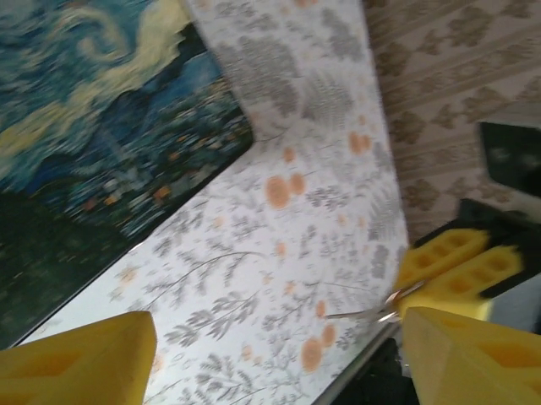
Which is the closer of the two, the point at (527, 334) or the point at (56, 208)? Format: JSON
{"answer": "point at (527, 334)"}
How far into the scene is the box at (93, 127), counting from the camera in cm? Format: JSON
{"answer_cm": 16.9}
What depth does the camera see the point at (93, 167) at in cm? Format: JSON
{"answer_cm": 16.7}
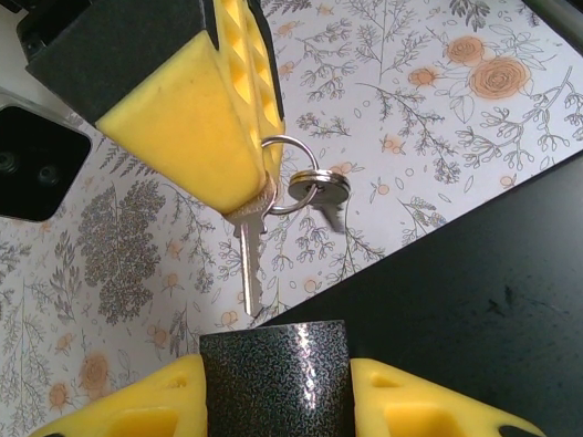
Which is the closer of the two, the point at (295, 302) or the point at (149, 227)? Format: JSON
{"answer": "point at (295, 302)"}
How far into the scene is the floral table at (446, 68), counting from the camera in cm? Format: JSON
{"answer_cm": 35.1}
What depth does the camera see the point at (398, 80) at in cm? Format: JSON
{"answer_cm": 36.4}
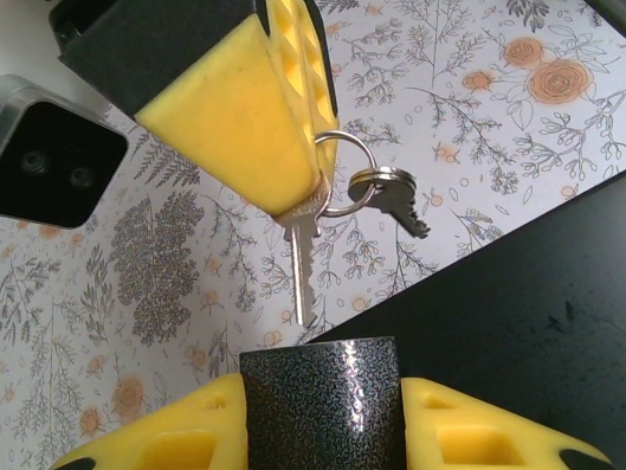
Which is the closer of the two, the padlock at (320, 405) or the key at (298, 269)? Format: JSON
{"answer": "padlock"}
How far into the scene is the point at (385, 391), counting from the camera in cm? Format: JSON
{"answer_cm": 8.5}
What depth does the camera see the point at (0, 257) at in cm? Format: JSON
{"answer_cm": 51.3}
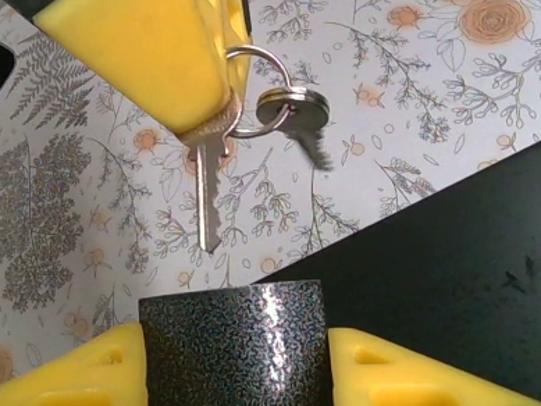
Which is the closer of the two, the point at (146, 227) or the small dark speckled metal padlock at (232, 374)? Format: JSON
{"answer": "small dark speckled metal padlock at (232, 374)"}
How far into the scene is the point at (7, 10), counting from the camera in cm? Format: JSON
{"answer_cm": 54.1}
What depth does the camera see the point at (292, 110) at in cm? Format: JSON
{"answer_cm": 11.9}
